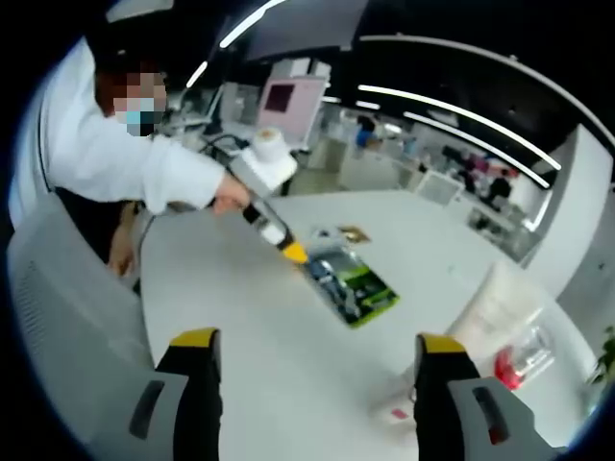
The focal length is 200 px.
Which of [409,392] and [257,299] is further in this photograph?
[257,299]

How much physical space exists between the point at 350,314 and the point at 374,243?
0.227 meters

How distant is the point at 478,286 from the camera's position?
40.8cm

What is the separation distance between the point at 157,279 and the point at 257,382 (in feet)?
0.688

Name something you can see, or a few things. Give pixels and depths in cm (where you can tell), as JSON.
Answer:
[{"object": "pouch", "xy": [351, 283], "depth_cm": 33.0}, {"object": "white sleeve", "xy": [135, 168]}]

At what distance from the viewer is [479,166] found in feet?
8.482

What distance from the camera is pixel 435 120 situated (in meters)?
2.797

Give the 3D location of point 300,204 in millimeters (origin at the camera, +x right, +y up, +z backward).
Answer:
(-53, 96, -549)

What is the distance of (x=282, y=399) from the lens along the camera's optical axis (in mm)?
157

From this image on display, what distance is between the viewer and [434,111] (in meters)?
2.742

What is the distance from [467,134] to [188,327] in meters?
4.115

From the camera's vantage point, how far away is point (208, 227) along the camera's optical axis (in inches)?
14.45

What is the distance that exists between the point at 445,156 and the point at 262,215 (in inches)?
150.27

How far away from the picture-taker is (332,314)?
269mm

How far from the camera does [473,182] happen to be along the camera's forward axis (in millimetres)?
2733

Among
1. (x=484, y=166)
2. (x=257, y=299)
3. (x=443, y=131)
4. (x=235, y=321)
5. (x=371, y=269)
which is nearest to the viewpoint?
(x=235, y=321)

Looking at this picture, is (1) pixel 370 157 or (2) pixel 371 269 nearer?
(2) pixel 371 269

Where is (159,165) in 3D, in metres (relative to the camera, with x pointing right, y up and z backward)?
(-0.181, 0.083, -0.167)
